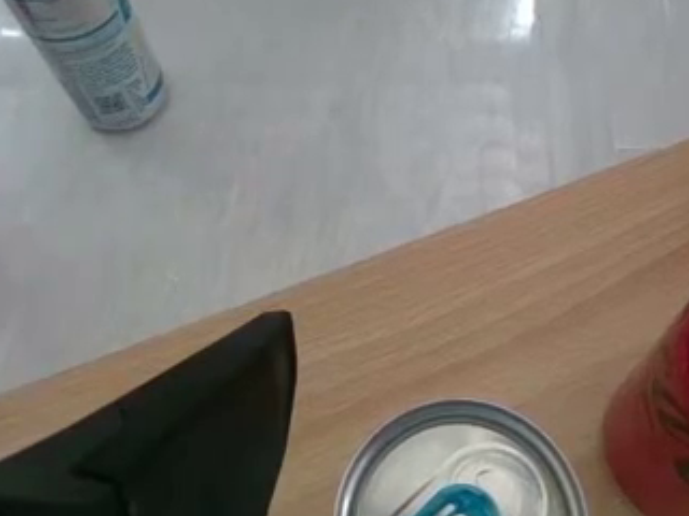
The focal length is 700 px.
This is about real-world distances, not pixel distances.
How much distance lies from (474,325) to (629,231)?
0.086 m

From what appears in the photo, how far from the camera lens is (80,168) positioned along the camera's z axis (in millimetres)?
418

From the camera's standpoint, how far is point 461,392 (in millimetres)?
283

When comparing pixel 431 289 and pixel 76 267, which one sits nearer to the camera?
pixel 431 289

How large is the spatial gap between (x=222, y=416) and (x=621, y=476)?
21.6 cm

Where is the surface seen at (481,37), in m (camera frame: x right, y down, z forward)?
(0.088, -0.141, 0.437)

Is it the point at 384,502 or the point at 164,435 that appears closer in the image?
the point at 164,435

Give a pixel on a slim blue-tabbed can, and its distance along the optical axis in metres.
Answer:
(459, 514), 0.142 metres

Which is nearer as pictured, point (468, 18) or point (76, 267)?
point (76, 267)

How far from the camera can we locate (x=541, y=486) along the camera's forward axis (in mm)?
141

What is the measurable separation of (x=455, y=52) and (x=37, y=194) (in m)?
0.257

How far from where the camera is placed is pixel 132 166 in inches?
16.34

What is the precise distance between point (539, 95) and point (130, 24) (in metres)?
0.232

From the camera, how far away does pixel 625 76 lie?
0.412 m

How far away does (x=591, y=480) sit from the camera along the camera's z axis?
0.262 m

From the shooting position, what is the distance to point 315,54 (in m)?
0.443

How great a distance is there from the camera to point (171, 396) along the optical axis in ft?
0.257

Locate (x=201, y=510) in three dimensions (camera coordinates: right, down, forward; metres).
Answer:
(-0.014, 0.026, 0.076)
